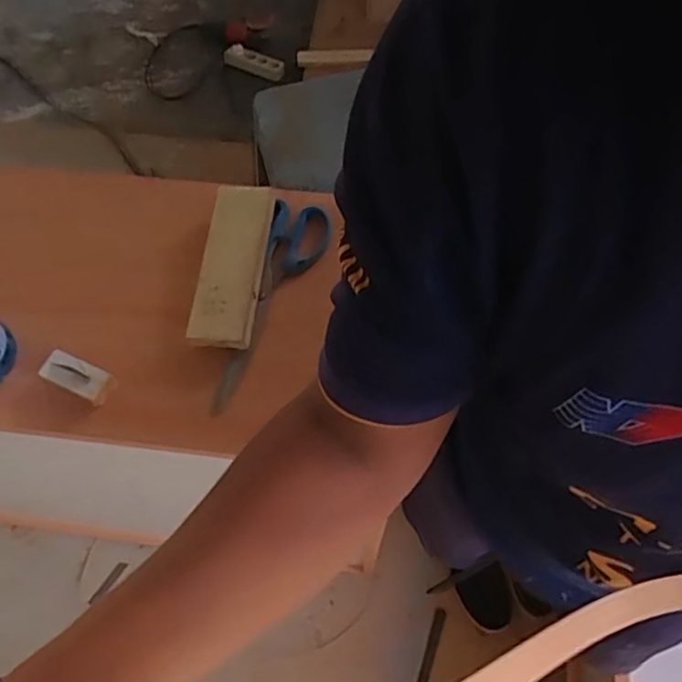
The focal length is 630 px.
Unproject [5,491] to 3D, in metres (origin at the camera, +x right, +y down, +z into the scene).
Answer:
(-0.717, 0.321, 1.341)

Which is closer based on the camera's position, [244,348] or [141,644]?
[141,644]

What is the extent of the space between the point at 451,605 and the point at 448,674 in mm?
130

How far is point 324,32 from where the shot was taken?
191.6 cm

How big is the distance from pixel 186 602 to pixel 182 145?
1581mm

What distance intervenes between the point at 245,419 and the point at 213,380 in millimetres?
48

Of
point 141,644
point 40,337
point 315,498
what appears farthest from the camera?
point 40,337

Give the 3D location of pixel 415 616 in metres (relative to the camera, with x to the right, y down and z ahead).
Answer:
(0.155, 0.573, 1.306)

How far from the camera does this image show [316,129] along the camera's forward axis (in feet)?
4.22

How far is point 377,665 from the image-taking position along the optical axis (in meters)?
1.26

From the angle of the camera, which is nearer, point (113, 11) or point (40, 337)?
point (40, 337)

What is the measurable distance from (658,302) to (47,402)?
0.47m

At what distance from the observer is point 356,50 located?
71.88 inches

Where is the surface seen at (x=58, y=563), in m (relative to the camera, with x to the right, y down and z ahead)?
(-0.637, 0.503, 1.418)

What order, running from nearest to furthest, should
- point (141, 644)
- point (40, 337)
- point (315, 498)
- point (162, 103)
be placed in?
point (141, 644)
point (315, 498)
point (40, 337)
point (162, 103)

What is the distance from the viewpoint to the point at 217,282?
530mm

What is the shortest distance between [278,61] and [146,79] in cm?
41.9

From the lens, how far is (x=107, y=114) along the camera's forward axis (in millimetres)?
1905

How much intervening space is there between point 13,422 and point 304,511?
307mm

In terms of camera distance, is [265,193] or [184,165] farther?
[184,165]

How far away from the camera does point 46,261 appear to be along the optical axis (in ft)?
1.92

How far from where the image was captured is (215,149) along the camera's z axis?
5.776 ft

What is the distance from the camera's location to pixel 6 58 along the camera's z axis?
1.96 m
